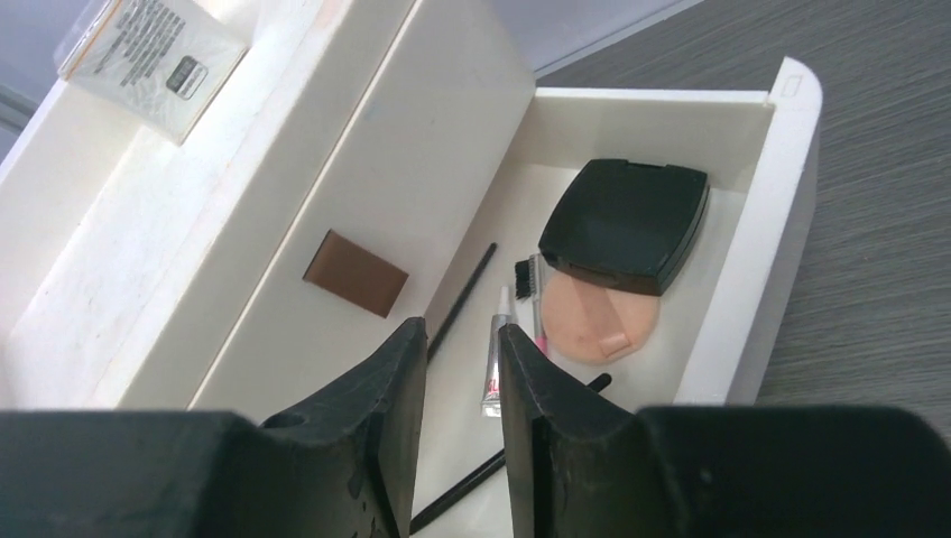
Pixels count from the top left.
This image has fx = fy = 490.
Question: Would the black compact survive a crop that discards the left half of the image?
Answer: Yes.

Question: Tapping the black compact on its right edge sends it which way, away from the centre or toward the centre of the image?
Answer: Toward the centre.

